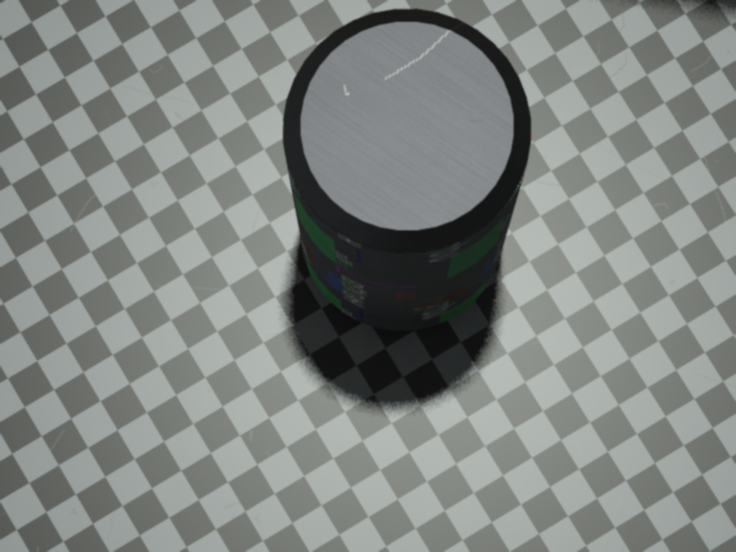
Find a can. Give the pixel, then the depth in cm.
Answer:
(405, 165), 52.7 cm

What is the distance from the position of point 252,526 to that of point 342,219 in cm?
14.6

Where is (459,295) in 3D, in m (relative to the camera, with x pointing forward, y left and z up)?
(0.617, -0.023, -0.005)

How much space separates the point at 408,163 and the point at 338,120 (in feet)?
0.057

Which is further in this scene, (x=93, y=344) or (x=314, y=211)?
(x=93, y=344)

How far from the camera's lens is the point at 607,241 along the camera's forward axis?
66.0cm

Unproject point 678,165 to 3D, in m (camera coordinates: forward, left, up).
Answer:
(0.664, -0.082, 0.029)

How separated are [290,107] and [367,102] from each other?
0.017m

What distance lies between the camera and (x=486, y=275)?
2.049 ft

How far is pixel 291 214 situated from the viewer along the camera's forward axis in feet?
2.172

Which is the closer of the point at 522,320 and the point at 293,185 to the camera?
the point at 293,185

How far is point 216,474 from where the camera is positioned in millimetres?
652

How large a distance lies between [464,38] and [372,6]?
0.142m

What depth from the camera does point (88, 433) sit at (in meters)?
0.653

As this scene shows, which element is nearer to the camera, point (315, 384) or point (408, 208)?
point (408, 208)

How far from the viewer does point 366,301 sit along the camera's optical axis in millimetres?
611

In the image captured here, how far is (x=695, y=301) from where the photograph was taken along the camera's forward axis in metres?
0.658

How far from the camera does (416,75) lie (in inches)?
20.88
